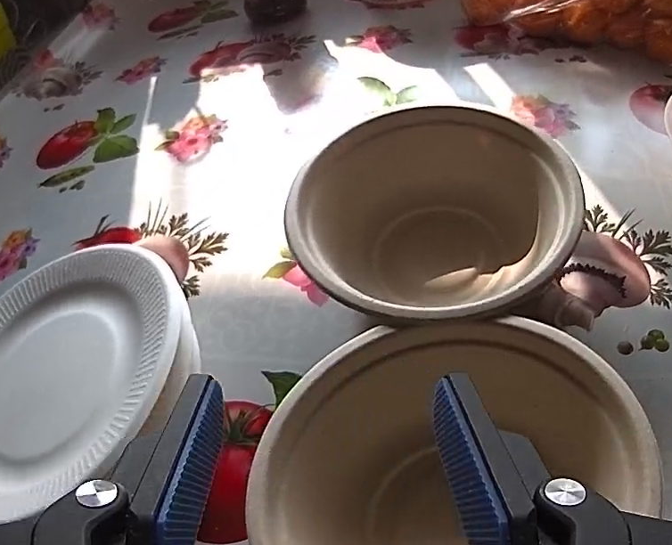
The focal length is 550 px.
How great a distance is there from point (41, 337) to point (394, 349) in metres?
0.21

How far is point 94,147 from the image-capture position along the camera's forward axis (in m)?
0.42

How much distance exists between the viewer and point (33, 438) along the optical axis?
239mm

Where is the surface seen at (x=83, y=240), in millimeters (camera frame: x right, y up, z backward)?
(-172, 20, -346)

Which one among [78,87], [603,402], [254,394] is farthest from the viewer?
[78,87]

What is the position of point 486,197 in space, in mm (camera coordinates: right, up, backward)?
(77, 38, -273)

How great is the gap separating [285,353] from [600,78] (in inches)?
11.70

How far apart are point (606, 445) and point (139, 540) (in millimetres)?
153

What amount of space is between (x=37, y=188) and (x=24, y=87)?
18.3 cm

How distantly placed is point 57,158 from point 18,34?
15.99 inches

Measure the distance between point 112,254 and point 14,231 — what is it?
0.15 metres

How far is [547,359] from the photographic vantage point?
0.18 meters

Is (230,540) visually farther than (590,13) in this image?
No

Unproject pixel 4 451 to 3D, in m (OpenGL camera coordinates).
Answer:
(-0.171, -0.095, -0.237)

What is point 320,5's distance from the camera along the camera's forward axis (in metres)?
0.52

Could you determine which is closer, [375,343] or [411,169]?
[375,343]

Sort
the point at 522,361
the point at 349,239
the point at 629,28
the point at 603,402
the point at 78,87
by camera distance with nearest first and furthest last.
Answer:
the point at 603,402 → the point at 522,361 → the point at 349,239 → the point at 629,28 → the point at 78,87

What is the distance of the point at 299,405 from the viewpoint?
187mm

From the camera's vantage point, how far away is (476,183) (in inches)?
10.78

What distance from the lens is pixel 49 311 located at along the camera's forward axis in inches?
11.44

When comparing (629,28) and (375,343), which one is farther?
(629,28)

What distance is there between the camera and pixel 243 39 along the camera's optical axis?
503 mm

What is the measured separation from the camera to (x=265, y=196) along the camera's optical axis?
334 millimetres
